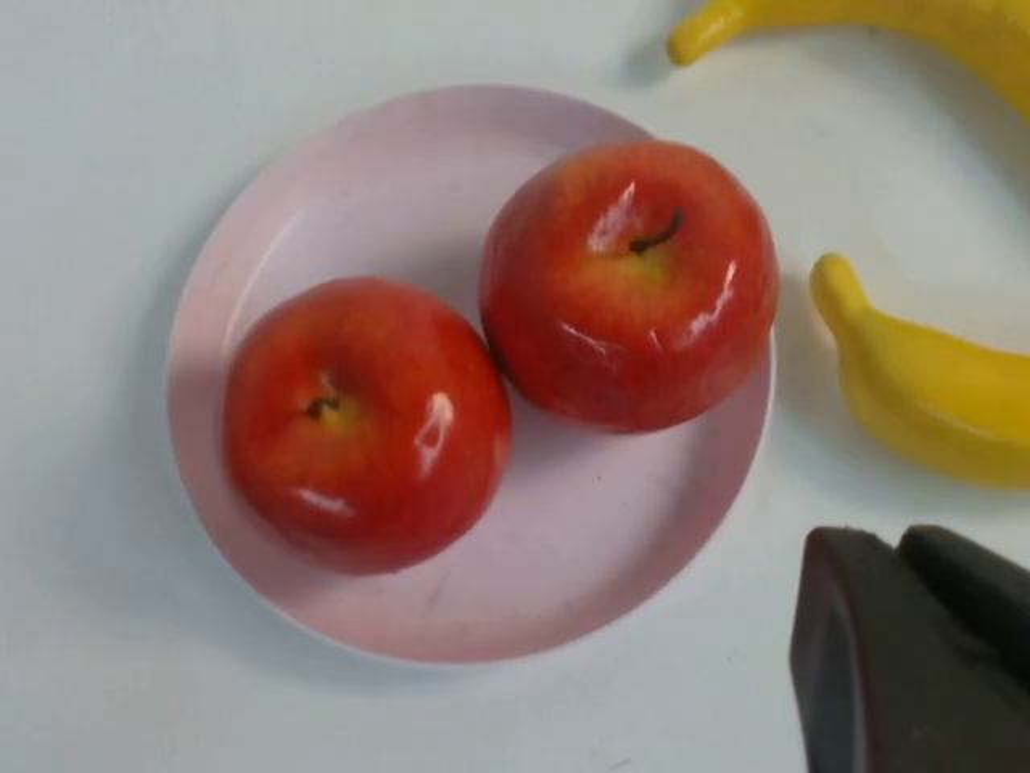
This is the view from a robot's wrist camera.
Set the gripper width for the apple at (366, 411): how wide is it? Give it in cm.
7.3 centimetres
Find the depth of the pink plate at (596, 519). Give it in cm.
30.1 centimetres
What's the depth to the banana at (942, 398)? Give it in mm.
269 millimetres
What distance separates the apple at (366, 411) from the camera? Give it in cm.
24.0 centimetres
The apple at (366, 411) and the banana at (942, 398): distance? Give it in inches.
6.2 inches
